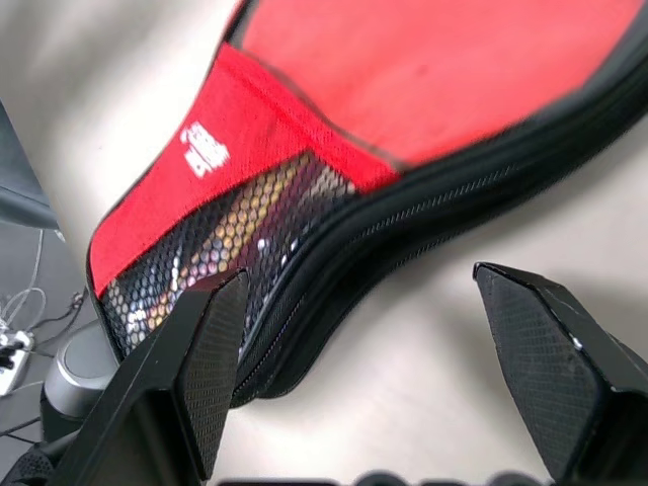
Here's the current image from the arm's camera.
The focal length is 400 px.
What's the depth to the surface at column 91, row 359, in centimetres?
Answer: It's 34.3 cm away.
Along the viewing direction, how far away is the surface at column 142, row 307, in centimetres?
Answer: 18.1 cm.
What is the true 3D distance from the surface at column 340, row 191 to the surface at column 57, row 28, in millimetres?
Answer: Around 330 mm, point to point.
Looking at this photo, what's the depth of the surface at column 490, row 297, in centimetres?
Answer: 10.1 cm.
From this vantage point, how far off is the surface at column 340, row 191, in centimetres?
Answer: I'd say 13.4 cm.
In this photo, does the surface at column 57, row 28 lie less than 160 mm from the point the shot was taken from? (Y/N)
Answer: N.
